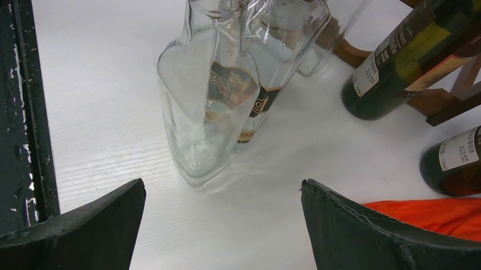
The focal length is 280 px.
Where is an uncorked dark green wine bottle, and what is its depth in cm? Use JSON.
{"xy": [445, 33], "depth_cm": 24.5}
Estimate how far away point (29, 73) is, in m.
0.35
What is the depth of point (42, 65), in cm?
35.6
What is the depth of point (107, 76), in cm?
36.2
